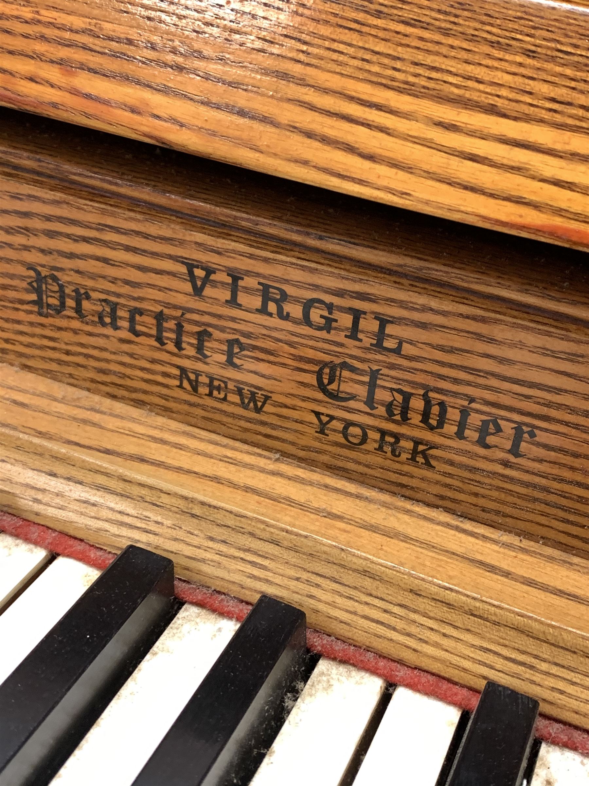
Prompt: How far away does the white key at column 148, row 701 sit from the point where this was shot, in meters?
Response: about 0.231 meters

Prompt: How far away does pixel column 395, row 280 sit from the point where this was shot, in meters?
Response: about 0.221 meters

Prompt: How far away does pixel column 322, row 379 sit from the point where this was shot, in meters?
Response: about 0.235 meters

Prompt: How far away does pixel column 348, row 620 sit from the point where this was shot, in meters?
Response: about 0.243 meters

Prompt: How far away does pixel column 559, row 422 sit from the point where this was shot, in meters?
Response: about 0.219 meters

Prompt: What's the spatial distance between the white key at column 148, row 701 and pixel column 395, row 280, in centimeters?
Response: about 9.3 centimeters

